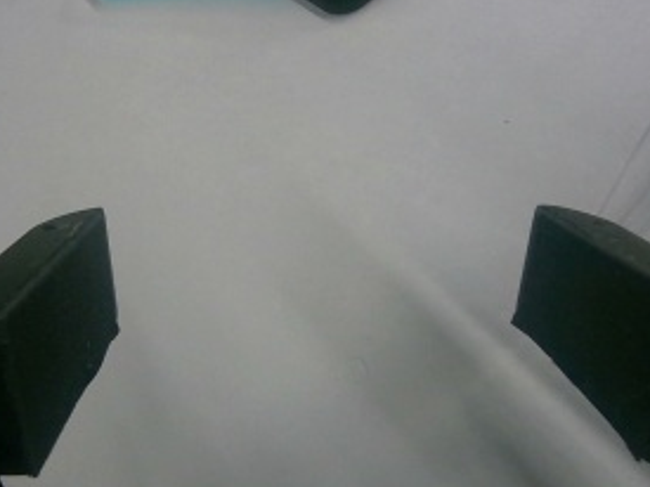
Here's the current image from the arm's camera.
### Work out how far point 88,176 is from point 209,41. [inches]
approximately 2.9 inches

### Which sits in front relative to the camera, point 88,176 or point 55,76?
point 88,176

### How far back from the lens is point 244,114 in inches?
approximately 7.3 inches

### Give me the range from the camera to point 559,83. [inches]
approximately 6.6 inches

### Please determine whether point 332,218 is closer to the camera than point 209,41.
yes

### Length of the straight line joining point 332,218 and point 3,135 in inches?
approximately 5.9 inches

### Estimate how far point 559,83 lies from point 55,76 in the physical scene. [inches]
approximately 7.8 inches

